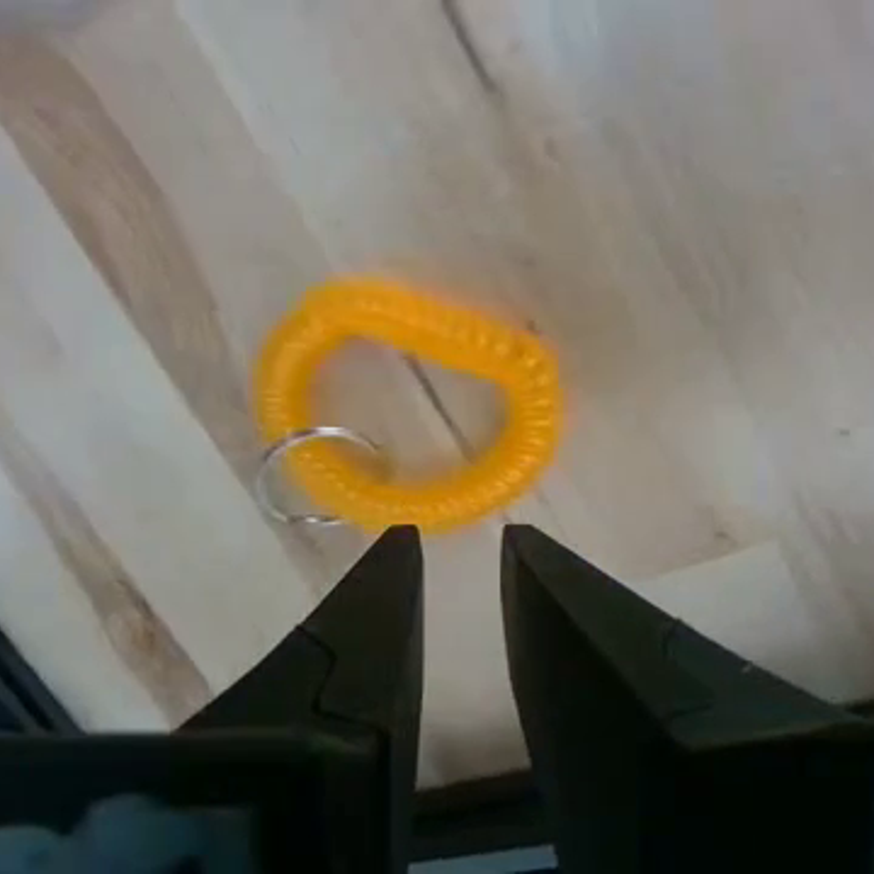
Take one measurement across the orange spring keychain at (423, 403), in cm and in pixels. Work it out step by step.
Physical span ≈ 5.8 cm
Edge pixels: (258, 403), (562, 403)
Apparent span = 562 − 258 = 304 px
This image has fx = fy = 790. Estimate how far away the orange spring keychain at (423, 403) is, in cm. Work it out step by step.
Distance from the camera = focal length × physical span / apparent span = 790 × 5.8 / 304 = 15.1 cm
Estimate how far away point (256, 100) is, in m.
0.132
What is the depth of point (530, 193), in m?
0.125
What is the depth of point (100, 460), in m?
0.179
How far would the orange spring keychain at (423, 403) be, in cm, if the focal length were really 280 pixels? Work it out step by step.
Distance from the camera = focal length × physical span / apparent span = 280 × 5.8 / 304 = 5.3 cm
